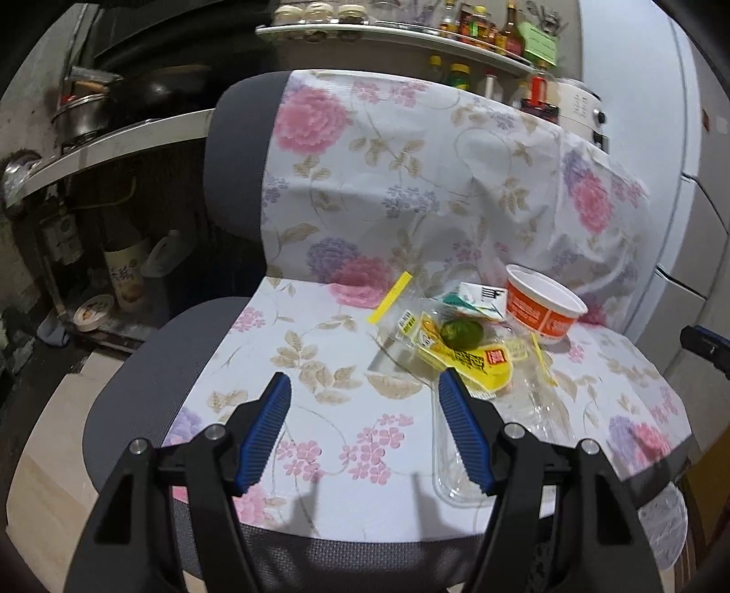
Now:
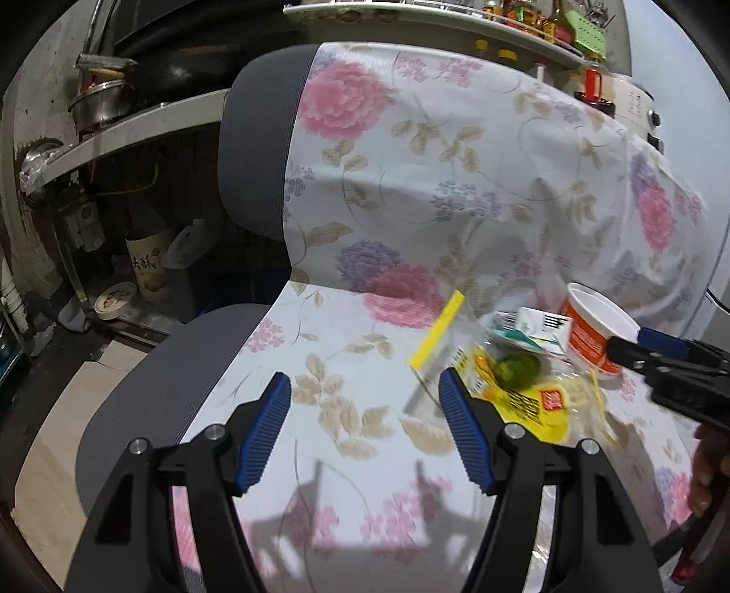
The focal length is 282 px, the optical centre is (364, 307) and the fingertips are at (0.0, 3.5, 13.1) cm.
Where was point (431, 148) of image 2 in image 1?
[382, 159]
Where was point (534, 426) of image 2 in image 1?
[479, 375]
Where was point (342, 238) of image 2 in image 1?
[311, 236]
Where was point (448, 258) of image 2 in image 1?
[398, 249]
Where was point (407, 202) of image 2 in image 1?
[363, 204]
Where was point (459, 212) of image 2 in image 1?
[406, 210]
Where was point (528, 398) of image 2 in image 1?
[474, 356]
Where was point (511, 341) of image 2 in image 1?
[452, 307]
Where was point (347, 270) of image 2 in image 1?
[315, 264]
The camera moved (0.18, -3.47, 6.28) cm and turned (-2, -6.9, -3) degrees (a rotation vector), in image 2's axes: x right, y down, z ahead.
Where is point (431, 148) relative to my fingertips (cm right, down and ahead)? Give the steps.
Same point in image 1: (382, 159)
Lens distortion: too large to triangulate
Depth ≈ 25.8 cm
Right of the camera ≈ 7.2 cm
Down from the camera ≈ -16.8 cm
Offset = (right, down, depth) − fingertips = (7.2, -16.8, 25.8) − (0.0, 3.5, 13.1) = (7.2, -20.3, 12.7) cm
Would closing now pinch that exact spot? no
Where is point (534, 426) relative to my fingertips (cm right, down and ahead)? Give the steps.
Same point in image 1: (479, 375)
Lens distortion: too large to triangulate
Depth ≈ 19.3 cm
Right of the camera ≈ 14.5 cm
Down from the camera ≈ 10.1 cm
Offset = (right, down, depth) − fingertips = (14.5, 10.1, 19.3) − (0.0, 3.5, 13.1) = (14.5, 6.6, 6.2) cm
Would closing now pinch that exact spot? no
